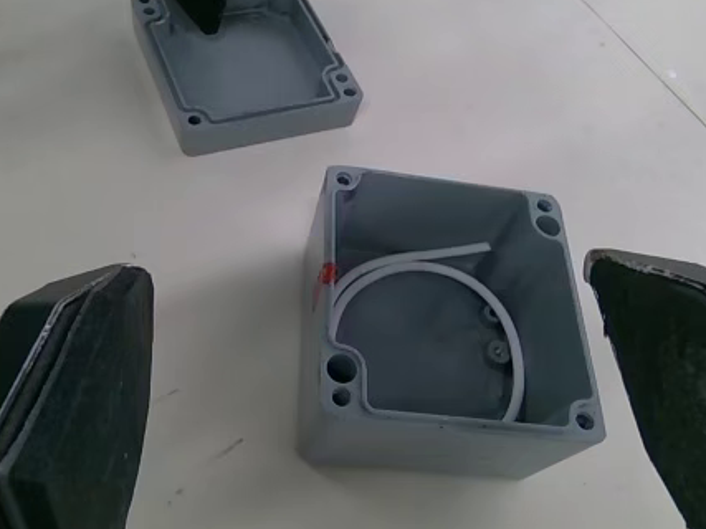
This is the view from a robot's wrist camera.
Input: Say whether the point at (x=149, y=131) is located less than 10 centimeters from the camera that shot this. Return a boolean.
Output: false
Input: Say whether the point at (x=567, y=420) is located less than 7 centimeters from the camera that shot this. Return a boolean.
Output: false
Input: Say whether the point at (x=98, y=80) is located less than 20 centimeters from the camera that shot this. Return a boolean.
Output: false
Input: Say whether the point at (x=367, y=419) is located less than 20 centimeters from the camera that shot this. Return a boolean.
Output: true
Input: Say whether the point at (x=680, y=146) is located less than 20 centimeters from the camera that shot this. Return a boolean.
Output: false
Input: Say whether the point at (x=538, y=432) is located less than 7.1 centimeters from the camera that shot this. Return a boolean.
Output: false
